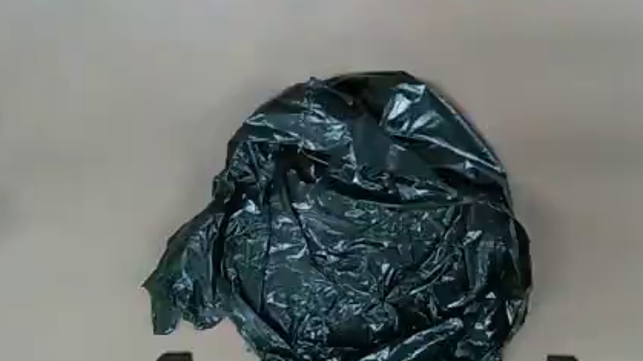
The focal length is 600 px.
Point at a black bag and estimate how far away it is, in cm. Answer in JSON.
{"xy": [359, 243], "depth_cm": 62.0}
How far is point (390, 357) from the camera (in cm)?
63.8
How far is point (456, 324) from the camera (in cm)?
62.5
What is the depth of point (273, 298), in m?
0.641
